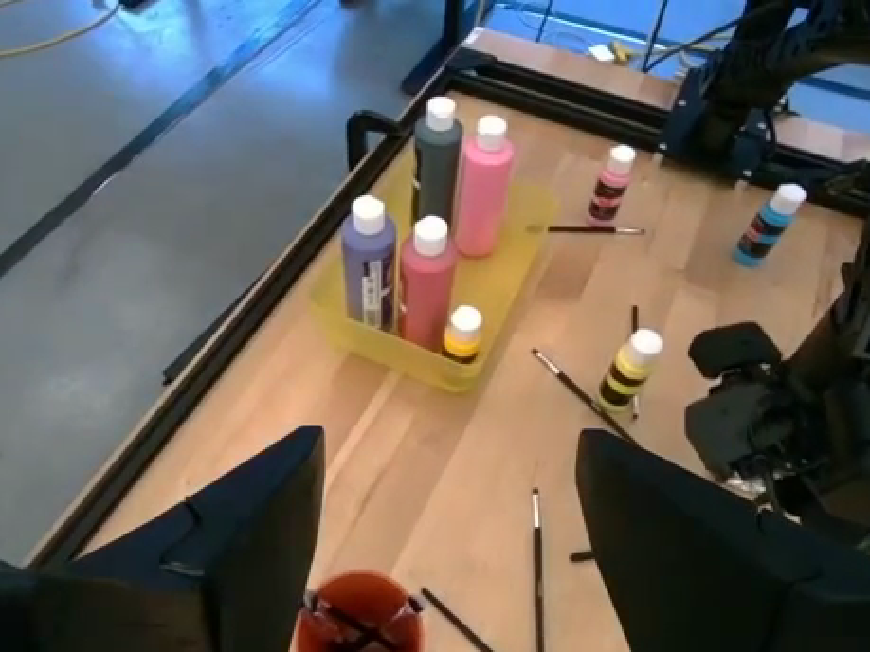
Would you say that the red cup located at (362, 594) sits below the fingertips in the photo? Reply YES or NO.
YES.

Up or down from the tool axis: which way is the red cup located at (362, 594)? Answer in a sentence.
For pointing at the red cup located at (362, 594), the required vertical shift in the gripper's own frame is down.

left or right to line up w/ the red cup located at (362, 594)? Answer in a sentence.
With the gripper as reference, the red cup located at (362, 594) sits to the left.

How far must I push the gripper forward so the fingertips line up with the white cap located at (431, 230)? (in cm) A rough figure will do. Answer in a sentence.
The white cap located at (431, 230) lies ahead of the gripper tips, along the gripper axis, by 41 cm.

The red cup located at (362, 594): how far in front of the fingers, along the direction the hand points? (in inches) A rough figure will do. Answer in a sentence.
Moving straight along its axis, the tool tip reaches the level of the red cup located at (362, 594) after 9 in.

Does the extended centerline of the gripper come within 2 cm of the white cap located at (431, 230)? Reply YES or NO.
NO

